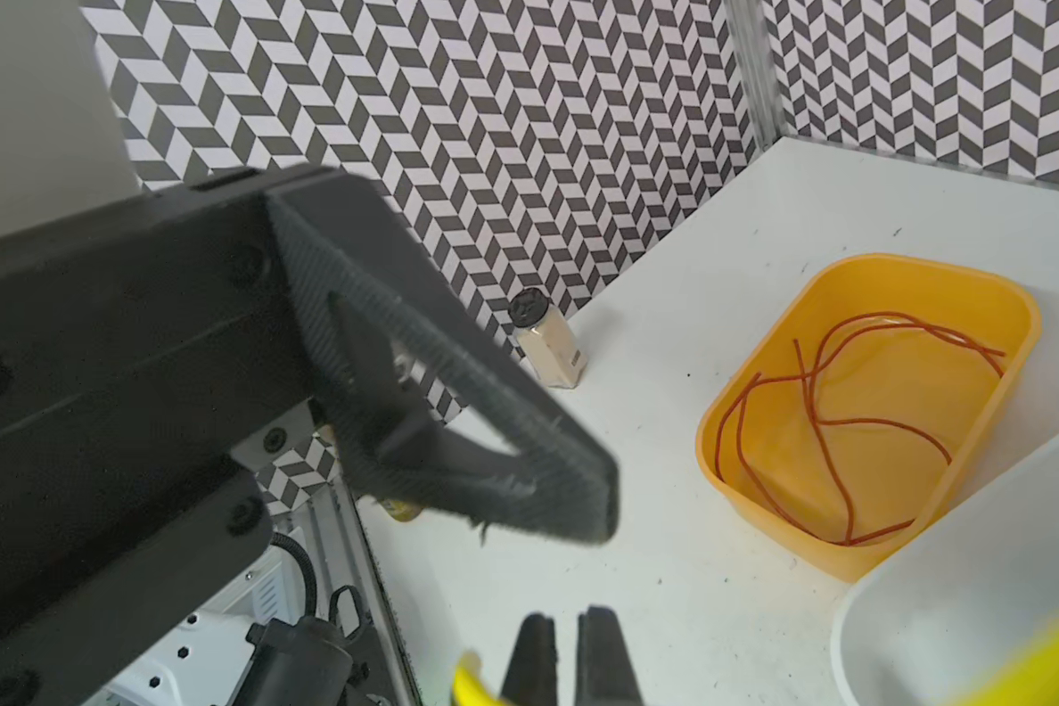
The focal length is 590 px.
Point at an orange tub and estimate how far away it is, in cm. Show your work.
Position in the image: (714, 464)
Endpoints: (773, 538), (962, 267)
Span in the image = sqrt((962 - 773)**2 + (538 - 267)**2) = 330 px
True span ~ 25.6 cm
Distance from the camera = focal length * true span / span in the image = 590 * 25.6 / 330 = 45.8 cm
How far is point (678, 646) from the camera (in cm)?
43.4
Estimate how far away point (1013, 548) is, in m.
0.369
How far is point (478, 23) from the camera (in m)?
0.635
